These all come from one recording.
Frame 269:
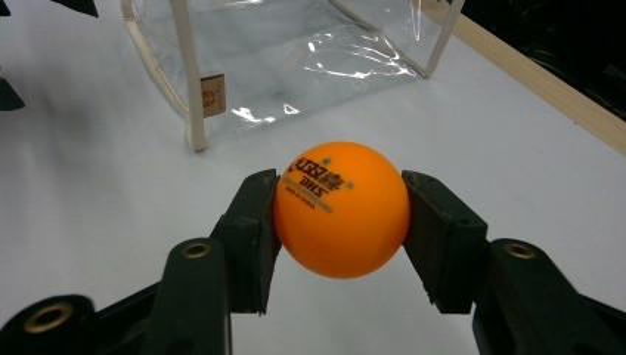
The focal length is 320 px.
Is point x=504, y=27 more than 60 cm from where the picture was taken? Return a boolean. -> true
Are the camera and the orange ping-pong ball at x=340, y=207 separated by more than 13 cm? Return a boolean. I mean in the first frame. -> false
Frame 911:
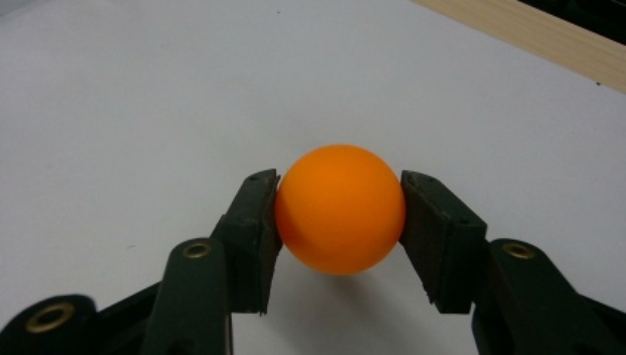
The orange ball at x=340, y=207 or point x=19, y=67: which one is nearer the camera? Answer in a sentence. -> Between point x=19, y=67 and the orange ball at x=340, y=207, the nearer to the camera turns out to be the orange ball at x=340, y=207.
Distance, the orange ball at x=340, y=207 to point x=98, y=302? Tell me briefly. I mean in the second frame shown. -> Straight-line distance, the orange ball at x=340, y=207 to point x=98, y=302: 11.6 cm.
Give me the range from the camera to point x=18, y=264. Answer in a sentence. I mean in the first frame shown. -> Relative to the camera, point x=18, y=264 sits at a depth of 18.4 cm.
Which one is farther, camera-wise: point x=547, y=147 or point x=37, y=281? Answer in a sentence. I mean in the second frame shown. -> Of point x=547, y=147 and point x=37, y=281, the one farther from the camera is point x=547, y=147.
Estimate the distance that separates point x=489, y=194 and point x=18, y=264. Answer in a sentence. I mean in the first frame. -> The direct distance between point x=489, y=194 and point x=18, y=264 works out to 31.8 cm.
